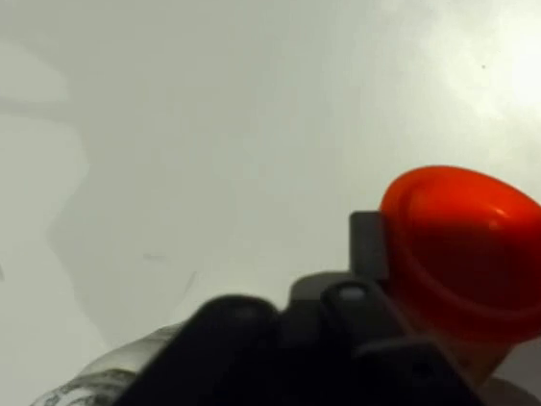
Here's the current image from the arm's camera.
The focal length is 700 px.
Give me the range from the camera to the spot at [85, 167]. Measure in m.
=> about 0.279 metres
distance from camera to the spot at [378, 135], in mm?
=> about 233 millimetres
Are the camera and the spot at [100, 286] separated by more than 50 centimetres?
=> no
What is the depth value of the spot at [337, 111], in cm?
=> about 23.8 centimetres
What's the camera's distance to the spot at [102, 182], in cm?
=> about 27.6 centimetres
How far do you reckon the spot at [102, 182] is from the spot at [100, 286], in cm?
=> about 3.9 centimetres
